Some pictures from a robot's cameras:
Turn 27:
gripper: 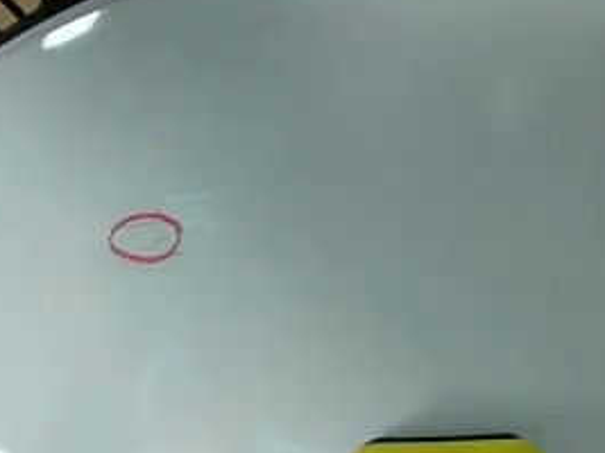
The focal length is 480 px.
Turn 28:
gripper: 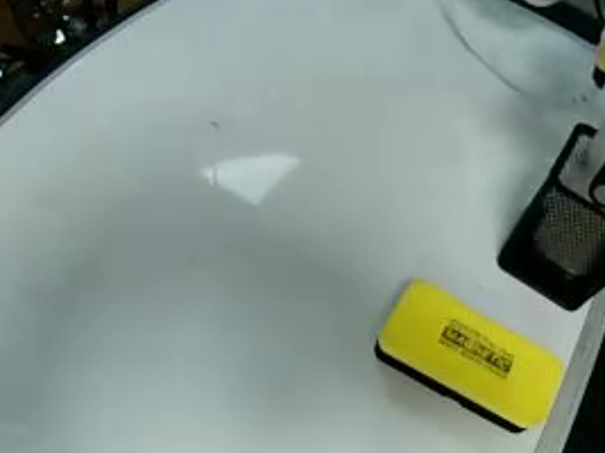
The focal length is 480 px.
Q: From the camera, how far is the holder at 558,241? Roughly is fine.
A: 264 mm
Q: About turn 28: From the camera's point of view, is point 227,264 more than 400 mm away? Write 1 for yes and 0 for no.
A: 0
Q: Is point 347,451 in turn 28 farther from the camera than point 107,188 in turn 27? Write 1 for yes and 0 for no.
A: 1
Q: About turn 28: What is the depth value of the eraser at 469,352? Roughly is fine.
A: 255 mm
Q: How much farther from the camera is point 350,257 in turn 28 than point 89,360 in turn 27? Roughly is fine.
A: 164 mm
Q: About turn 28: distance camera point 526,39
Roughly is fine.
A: 516 mm
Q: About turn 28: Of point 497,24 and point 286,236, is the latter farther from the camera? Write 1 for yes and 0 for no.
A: 0
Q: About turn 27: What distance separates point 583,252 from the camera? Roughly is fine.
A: 122 mm
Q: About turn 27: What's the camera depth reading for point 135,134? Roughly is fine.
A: 187 mm
